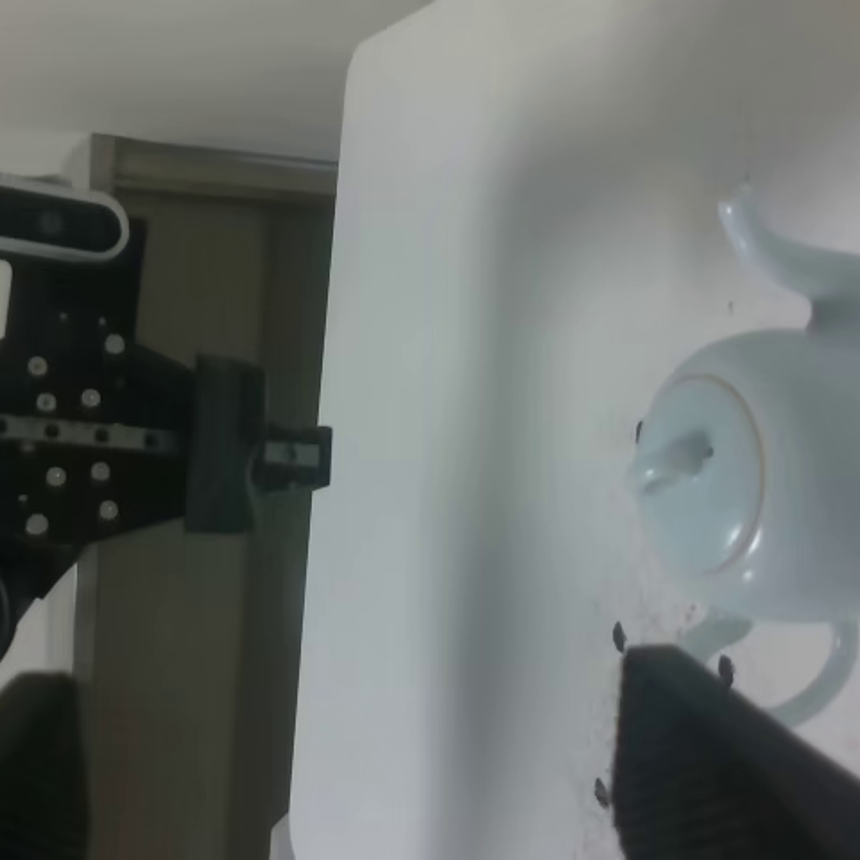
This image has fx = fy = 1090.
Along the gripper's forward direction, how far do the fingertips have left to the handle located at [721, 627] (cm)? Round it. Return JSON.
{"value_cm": 23}
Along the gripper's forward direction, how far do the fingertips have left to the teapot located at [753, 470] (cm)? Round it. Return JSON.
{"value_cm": 14}
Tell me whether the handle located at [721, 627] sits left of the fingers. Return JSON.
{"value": false}
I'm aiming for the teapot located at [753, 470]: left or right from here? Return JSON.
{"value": "right"}
